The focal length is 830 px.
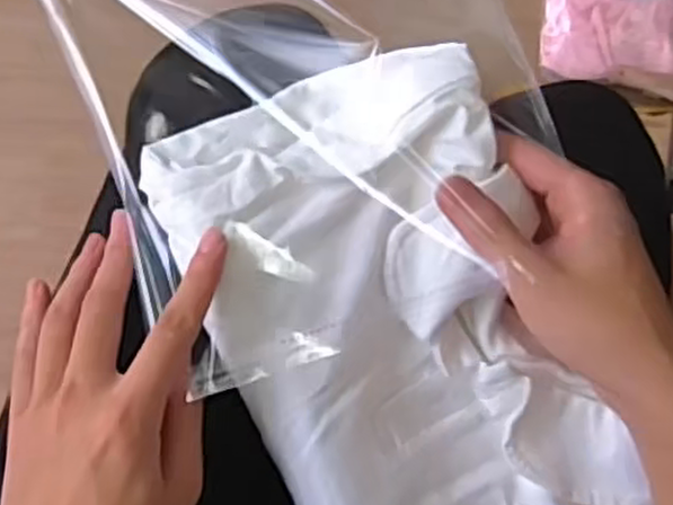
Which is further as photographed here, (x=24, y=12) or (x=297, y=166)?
(x=24, y=12)

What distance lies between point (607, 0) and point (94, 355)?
2.853 ft

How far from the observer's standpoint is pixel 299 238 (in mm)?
390

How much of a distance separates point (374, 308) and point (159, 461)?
0.118m

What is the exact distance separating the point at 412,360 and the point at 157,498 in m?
0.133

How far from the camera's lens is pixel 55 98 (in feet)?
3.006

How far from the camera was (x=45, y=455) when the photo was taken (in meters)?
0.354

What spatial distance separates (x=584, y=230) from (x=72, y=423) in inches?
9.06

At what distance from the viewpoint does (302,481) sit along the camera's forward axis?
0.391 metres

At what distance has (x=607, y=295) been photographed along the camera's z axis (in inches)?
14.02

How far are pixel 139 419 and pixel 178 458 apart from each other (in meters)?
0.031

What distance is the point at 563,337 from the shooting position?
1.194 ft

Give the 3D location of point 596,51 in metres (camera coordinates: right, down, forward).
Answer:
(0.328, -0.255, 1.028)

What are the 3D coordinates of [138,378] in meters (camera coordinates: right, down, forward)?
(-0.081, 0.050, 0.347)

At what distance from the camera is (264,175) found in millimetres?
394

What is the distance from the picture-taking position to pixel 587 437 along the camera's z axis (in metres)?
0.422

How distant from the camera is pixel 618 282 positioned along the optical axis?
0.355 m

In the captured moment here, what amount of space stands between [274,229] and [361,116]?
0.071m

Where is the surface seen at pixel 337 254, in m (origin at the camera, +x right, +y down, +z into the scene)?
(0.000, -0.001, 0.395)

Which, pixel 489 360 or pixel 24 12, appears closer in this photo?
pixel 489 360
